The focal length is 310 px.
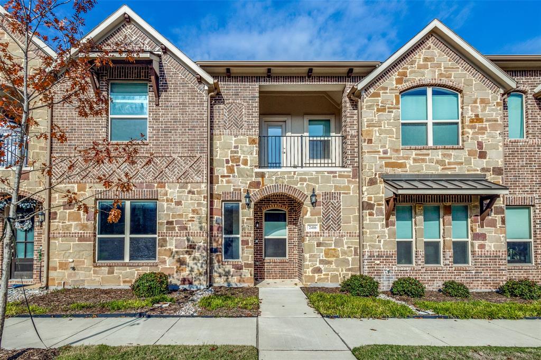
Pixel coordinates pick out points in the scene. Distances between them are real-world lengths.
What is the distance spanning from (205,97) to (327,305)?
7.03 meters

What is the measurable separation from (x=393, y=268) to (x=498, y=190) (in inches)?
143

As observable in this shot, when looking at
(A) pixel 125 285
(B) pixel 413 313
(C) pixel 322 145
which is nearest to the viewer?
(B) pixel 413 313

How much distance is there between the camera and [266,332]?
620cm

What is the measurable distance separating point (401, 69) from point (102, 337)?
10.5 meters

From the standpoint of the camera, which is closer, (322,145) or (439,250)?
(439,250)

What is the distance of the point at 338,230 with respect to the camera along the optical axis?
9906 mm

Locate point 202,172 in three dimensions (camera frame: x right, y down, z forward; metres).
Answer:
(-2.13, -0.24, 9.70)

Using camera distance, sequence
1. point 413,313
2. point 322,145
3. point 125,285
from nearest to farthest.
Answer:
point 413,313, point 125,285, point 322,145

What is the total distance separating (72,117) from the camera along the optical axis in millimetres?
9570

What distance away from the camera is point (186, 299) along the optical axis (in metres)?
8.38

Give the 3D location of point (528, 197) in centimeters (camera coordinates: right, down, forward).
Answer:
(825, 55, 994)

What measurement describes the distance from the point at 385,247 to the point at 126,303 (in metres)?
7.38

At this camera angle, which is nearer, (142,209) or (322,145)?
(142,209)

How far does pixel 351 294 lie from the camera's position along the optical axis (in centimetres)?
868

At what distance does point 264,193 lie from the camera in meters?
9.98

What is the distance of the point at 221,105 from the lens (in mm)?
10156

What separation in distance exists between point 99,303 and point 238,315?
3608mm

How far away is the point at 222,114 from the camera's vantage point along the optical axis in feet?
33.3

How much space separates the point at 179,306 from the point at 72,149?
5880mm

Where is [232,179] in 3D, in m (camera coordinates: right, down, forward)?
(-1.22, -0.01, 10.01)

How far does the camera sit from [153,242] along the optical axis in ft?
31.5

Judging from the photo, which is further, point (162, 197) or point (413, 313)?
point (162, 197)
